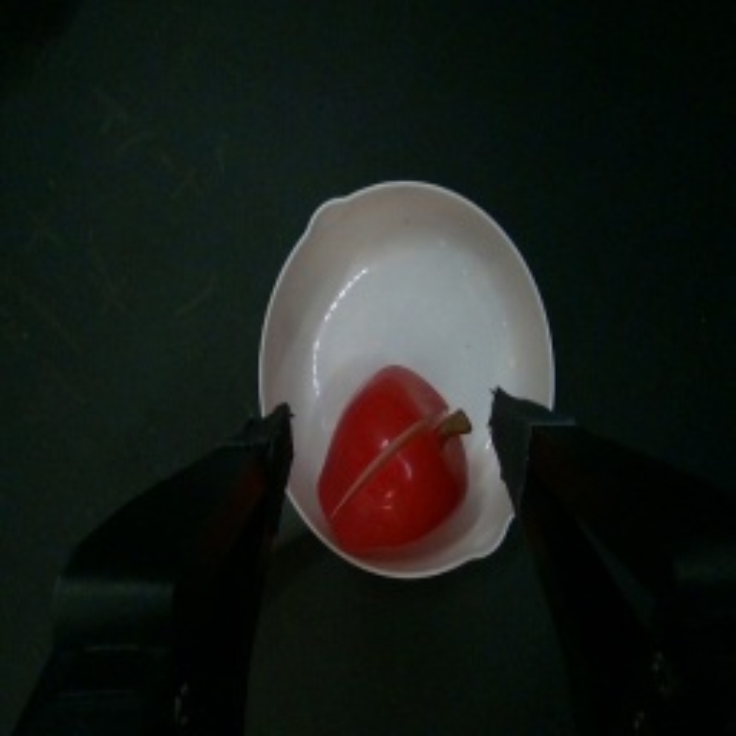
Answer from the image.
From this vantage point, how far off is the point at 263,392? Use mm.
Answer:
I'd estimate 181 mm.
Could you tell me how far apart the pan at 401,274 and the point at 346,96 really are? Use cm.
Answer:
Approximately 6.9 cm.
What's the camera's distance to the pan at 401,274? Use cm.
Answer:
About 19.1 cm.
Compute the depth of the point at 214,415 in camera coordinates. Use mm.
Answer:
About 197 mm.
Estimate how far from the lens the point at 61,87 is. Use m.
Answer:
The point at 61,87 sits about 0.209 m away.
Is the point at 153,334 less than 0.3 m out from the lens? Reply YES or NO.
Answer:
YES
